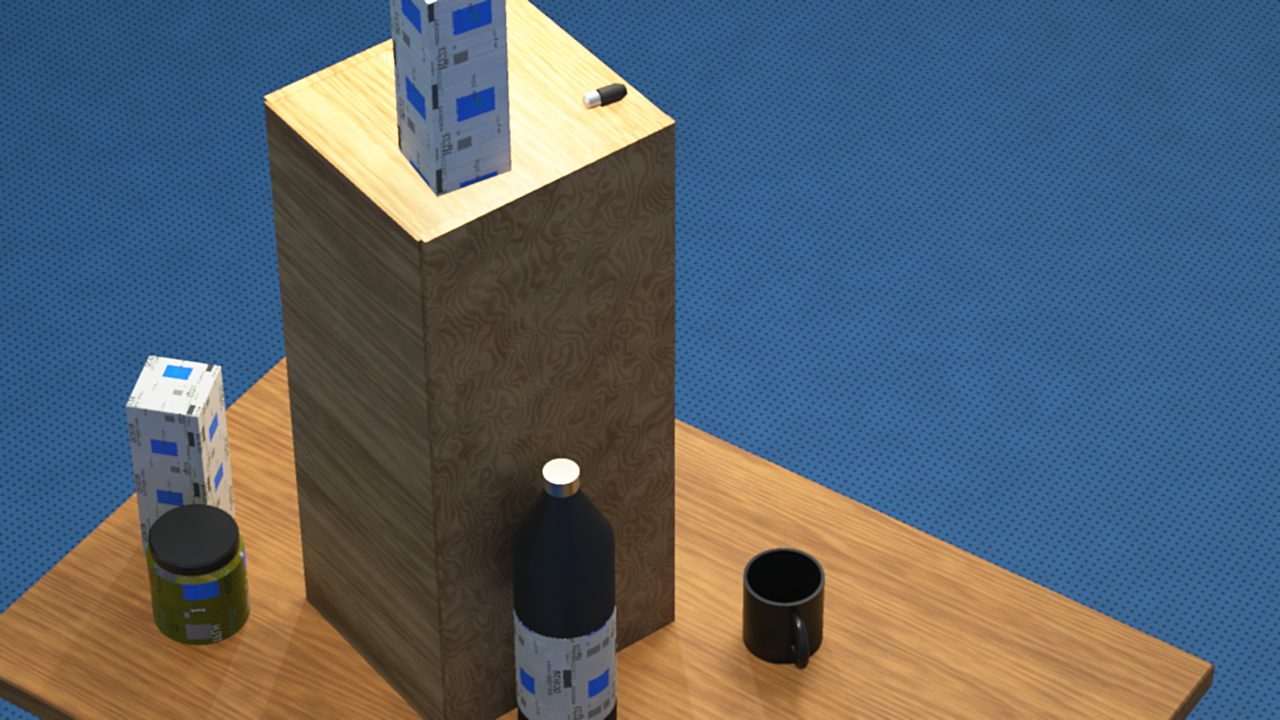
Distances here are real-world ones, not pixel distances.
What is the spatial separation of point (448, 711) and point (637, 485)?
25.9 centimetres

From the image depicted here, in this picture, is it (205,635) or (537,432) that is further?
(205,635)

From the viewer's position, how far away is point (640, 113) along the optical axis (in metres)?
3.380

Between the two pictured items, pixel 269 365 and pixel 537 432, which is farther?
pixel 269 365

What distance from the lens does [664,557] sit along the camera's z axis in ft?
12.127

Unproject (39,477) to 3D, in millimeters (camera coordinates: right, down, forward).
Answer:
(-697, 136, 4810)

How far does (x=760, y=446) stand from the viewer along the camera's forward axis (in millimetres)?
4842

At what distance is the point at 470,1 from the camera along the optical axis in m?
3.192

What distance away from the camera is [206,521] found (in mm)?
3712

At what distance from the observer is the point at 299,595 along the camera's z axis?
378.8 cm

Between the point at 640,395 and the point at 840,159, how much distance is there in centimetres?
173.0

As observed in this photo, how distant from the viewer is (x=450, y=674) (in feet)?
11.792

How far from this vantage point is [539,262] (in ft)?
11.029

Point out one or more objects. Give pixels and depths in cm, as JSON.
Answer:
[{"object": "box", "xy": [178, 439], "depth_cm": 371.4}, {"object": "plug", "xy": [605, 96], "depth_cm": 337.6}]

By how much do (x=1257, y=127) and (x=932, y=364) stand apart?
2.048ft

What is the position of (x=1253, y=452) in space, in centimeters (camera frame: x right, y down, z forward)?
(71.5, 10.8, 483.0)

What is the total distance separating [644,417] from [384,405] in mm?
244

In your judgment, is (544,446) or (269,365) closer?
(544,446)
